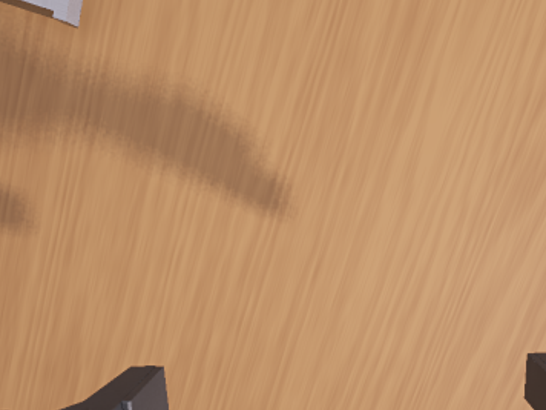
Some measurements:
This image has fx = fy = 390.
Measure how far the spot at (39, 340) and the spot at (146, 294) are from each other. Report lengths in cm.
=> 5.6 cm.
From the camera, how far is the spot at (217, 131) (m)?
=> 0.188 m.
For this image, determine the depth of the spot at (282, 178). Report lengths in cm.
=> 18.6 cm.
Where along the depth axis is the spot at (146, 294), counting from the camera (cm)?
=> 19.9 cm.
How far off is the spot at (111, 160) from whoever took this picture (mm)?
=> 195 mm.
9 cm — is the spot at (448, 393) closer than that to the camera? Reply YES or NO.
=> NO.
